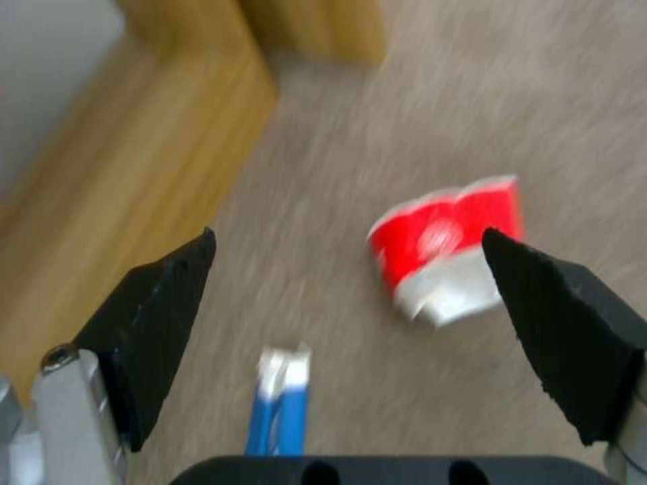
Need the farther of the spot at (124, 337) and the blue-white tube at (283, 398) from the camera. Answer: blue-white tube at (283, 398)
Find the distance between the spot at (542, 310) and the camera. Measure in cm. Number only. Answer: 9.2
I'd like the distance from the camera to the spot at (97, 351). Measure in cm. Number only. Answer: 7.2
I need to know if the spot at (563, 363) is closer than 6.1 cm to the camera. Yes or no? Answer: no
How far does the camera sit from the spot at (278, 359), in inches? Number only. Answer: 13.2
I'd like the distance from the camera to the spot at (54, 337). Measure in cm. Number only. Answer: 38.2
